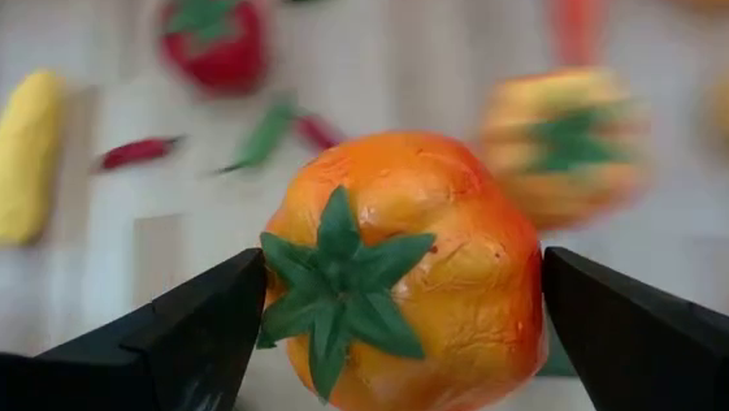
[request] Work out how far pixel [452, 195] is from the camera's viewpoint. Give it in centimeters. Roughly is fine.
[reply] 10
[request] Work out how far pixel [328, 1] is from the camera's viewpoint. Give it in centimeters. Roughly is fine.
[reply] 29
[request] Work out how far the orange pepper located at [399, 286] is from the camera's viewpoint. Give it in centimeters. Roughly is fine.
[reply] 9
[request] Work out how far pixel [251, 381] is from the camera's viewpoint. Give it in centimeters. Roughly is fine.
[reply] 25
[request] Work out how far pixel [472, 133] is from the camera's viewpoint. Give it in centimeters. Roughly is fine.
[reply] 25
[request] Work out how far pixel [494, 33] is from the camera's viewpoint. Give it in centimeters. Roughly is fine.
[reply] 26
